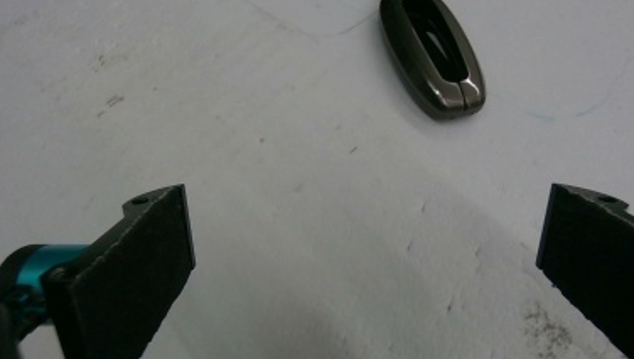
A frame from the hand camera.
Work out how far the surface at (383, 331) is from the camera's viewpoint. Roughly is fine. 5 inches
What's the distance from my viewpoint to the surface at (415, 61)? Roughly is fine. 7 inches
The surface at (48, 61) is how far from the camera? Roughly is fine. 8 inches
Which sits further from the lens, the surface at (31, 37) or the surface at (324, 270)? the surface at (31, 37)
Find the real distance, not the image one, between the surface at (297, 231) and the surface at (31, 37). Roughly is fine. 8 inches
What distance separates the surface at (297, 231) from the camera? Roughly is fine. 6 inches
distance from camera to the surface at (547, 51)? Roughly is fine. 8 inches
